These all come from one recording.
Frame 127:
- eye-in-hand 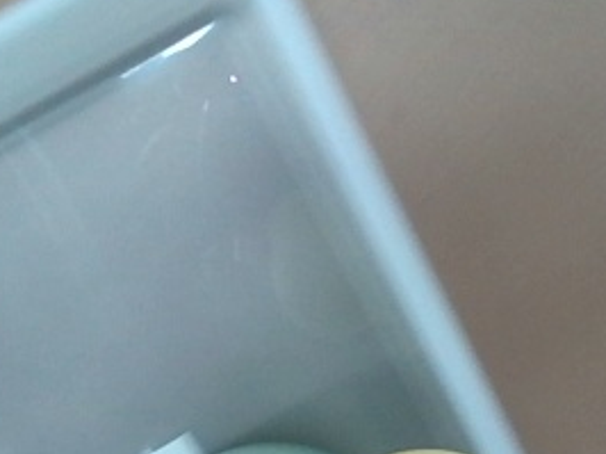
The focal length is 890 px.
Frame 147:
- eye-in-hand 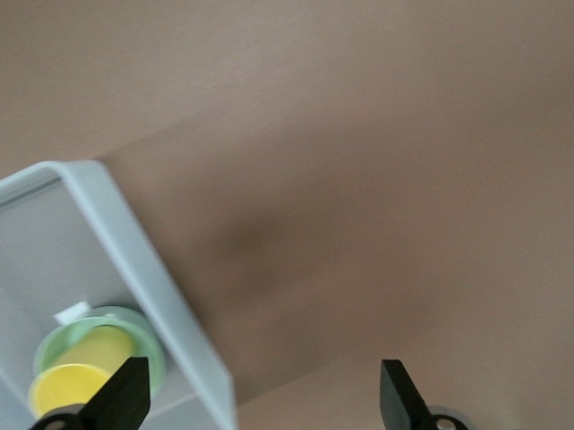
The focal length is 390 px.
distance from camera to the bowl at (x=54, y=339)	37.7 cm.
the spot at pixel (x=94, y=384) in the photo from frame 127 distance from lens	32.4 cm.
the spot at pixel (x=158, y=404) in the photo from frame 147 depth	46.6 cm.
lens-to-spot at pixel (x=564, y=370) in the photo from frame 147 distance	53.4 cm.
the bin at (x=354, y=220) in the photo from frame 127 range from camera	31.8 cm.
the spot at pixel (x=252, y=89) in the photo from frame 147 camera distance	39.2 cm.
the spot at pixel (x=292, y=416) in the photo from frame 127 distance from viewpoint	32.8 cm.
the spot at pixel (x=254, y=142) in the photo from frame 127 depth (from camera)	31.2 cm.
